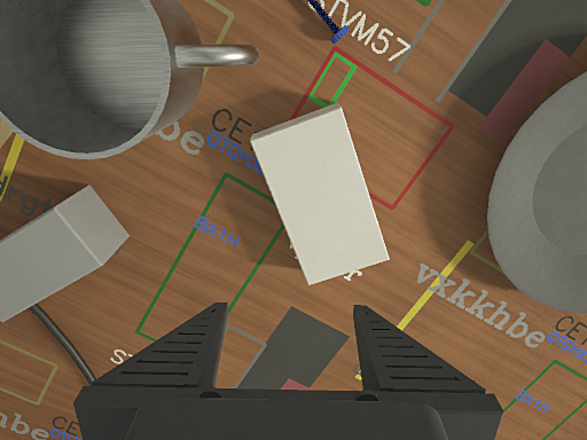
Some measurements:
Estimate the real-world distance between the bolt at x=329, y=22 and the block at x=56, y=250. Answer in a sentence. From the bolt at x=329, y=22 to the block at x=56, y=250 it is 8.2 inches.
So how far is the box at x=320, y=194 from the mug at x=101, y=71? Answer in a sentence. The box at x=320, y=194 and the mug at x=101, y=71 are 6.0 inches apart.
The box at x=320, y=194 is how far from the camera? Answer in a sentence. The box at x=320, y=194 has a depth from the camera of 10.4 inches.
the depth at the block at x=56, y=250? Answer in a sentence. The z-distance from the camera to the block at x=56, y=250 is 9.9 inches.
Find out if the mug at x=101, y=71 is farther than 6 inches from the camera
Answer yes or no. yes
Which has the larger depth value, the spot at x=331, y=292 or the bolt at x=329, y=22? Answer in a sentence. In this photo, of the spot at x=331, y=292 and the bolt at x=329, y=22, the more distant one is the spot at x=331, y=292.
